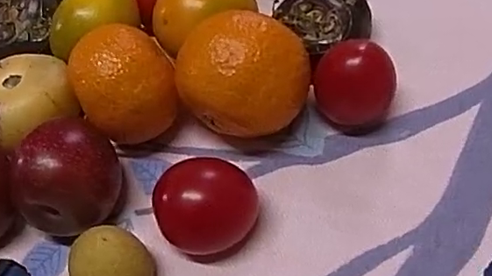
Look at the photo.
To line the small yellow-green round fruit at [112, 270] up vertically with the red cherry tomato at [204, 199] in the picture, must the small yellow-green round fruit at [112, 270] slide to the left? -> no
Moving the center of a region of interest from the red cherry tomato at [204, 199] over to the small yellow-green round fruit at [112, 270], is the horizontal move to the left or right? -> left
